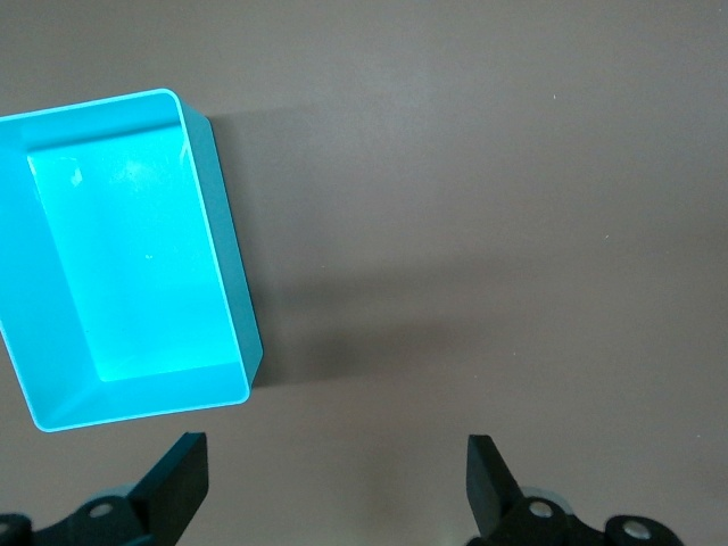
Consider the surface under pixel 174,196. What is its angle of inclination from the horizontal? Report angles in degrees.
0°
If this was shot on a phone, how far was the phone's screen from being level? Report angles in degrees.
12°
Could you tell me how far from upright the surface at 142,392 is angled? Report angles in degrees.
0°
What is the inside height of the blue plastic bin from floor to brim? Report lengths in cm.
10.5 centimetres
